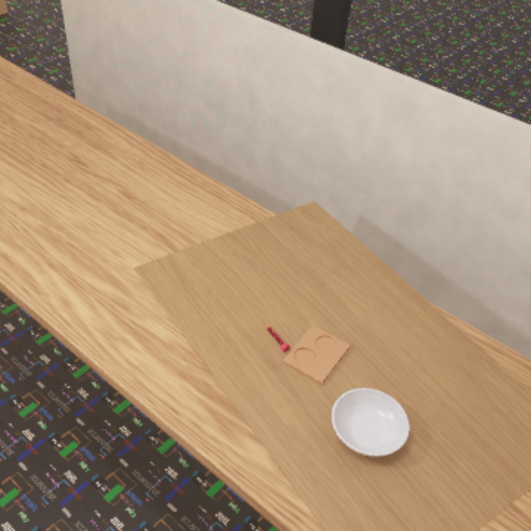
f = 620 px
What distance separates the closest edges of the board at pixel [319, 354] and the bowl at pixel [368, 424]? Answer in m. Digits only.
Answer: 0.048
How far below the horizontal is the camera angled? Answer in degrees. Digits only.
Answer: 43
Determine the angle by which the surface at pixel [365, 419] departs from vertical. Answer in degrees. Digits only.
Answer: 89
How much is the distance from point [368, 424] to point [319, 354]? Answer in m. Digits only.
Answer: 0.141
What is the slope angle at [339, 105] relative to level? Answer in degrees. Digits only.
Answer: 90
